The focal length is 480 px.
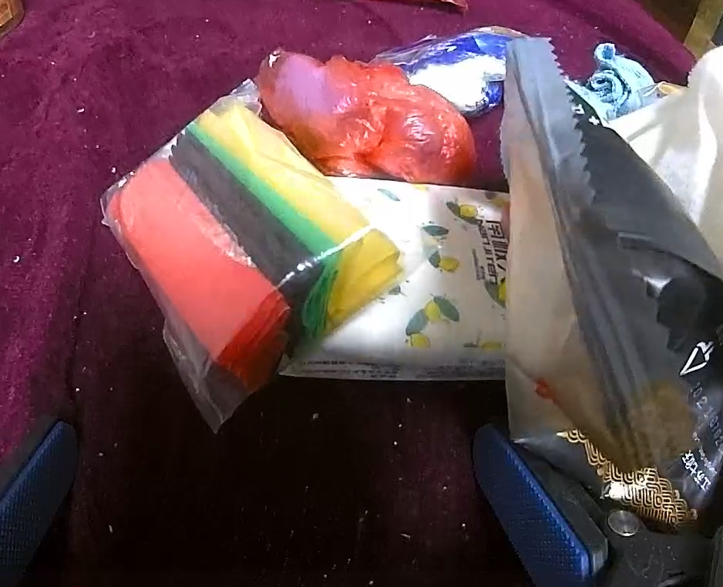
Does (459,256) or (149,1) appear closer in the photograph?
(459,256)

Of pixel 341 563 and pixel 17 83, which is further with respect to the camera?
pixel 17 83

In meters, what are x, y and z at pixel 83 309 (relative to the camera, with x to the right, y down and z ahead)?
(-0.080, 0.005, 0.121)

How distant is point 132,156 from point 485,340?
137mm

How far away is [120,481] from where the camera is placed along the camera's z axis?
0.10 metres

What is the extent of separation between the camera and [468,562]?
102 millimetres

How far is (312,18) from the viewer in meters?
0.24

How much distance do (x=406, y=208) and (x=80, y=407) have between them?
102 millimetres

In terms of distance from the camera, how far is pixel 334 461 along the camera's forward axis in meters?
0.11

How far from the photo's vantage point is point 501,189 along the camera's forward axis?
173mm

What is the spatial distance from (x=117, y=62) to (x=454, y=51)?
6.27 inches

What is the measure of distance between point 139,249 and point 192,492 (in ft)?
0.20

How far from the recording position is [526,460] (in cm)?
9.5

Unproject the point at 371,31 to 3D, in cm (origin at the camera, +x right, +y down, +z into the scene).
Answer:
(1.0, -14.4, 23.4)

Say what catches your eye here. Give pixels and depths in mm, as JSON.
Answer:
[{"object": "desk", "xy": [99, 60], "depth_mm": 191}]

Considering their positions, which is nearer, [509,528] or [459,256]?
[509,528]

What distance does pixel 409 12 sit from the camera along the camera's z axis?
0.843 feet

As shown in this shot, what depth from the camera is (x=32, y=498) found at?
0.239 ft
